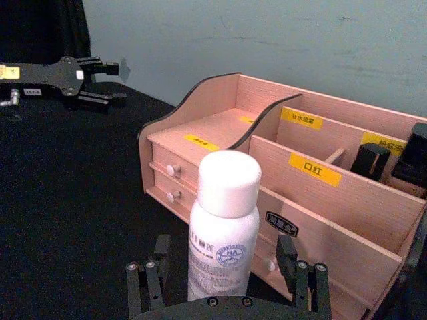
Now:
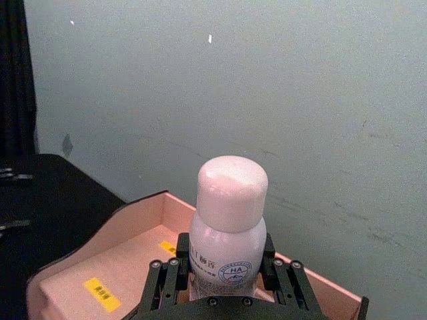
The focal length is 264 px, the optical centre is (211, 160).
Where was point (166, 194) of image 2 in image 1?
[239, 75]
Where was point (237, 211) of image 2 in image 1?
moved
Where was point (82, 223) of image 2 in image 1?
hidden
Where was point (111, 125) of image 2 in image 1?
[168, 36]
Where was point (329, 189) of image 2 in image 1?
[417, 42]
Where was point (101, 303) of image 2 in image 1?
[203, 146]
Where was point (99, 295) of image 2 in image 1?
[199, 142]
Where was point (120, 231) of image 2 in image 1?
[203, 104]
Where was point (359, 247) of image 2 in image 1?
out of view
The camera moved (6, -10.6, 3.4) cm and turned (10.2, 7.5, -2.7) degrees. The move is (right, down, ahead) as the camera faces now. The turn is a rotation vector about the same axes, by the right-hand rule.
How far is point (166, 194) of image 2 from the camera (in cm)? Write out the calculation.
In image 1: (239, 75)
Lens distortion: small
Without the rotation = (239, 75) rotated by (-10.2, -7.5, 2.7) degrees = (207, 125)
Shift in y = 125 − 194 = -69 px
Pixels from centre = 125 − 160 = -35 px
Depth = (focal length × move down − pixels from centre × move ahead) / shift = (264 × (-10.6) − (-35) × 3.4) / (-69) = (-2798.4 − (-119)) / (-69) = -2679.4 / (-69) = 38.8 cm
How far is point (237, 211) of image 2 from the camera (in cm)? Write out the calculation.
In image 1: it moved, so can't triangulate
Depth ≈ 11.5 cm
